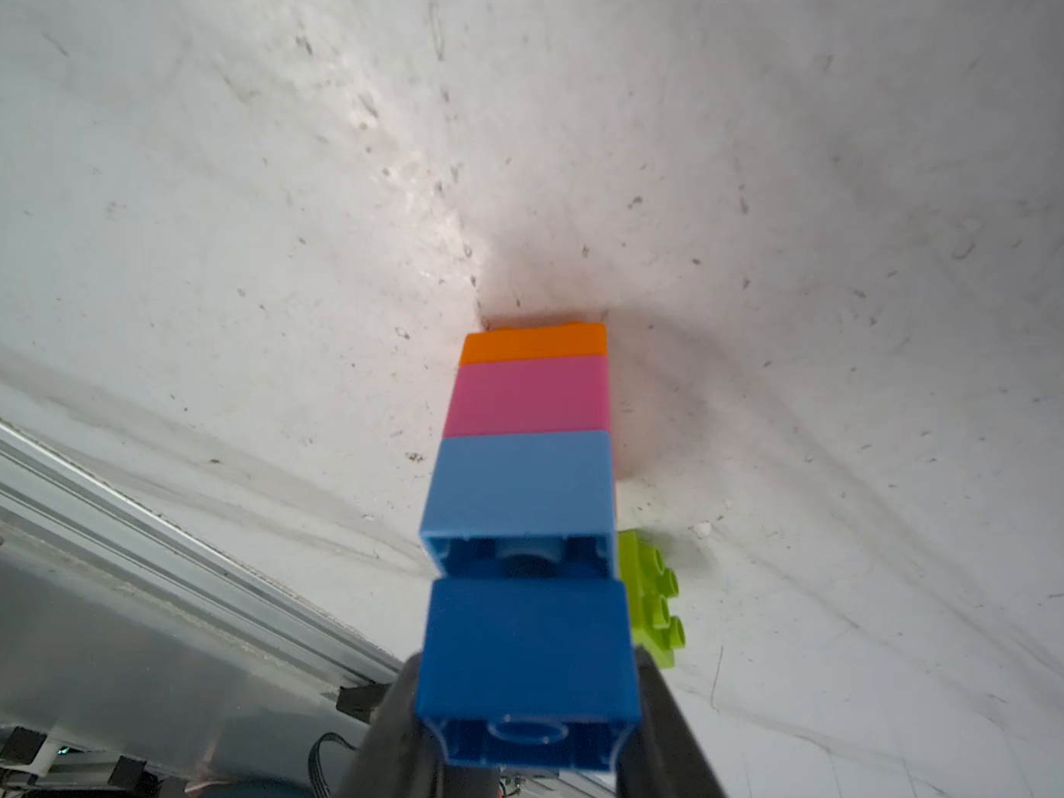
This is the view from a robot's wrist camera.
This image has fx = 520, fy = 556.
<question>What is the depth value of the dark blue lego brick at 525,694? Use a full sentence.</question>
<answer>The distance from the camera to the dark blue lego brick at 525,694 is 7.3 centimetres.</answer>
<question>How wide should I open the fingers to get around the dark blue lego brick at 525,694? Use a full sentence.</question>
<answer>The width of the dark blue lego brick at 525,694 is 3.1 centimetres.</answer>
